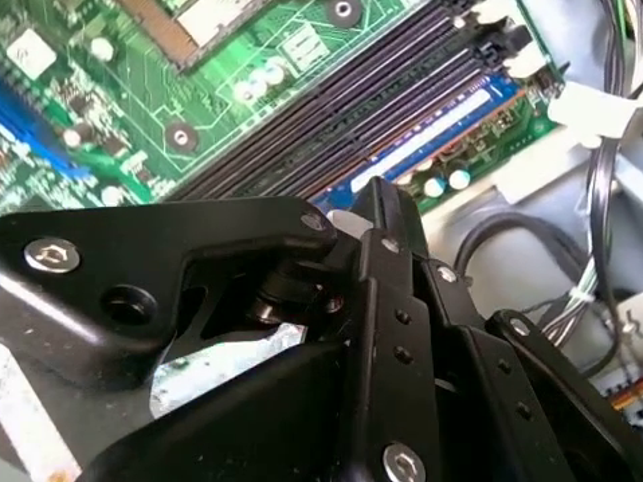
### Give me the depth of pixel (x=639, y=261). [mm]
~223 mm

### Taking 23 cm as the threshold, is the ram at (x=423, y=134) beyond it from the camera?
No

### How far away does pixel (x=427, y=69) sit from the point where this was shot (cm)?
~18.0 cm

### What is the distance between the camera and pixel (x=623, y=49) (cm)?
~16.3 cm

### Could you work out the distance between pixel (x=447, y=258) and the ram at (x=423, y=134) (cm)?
~7.8 cm

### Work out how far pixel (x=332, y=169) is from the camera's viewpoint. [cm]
~19.8 cm

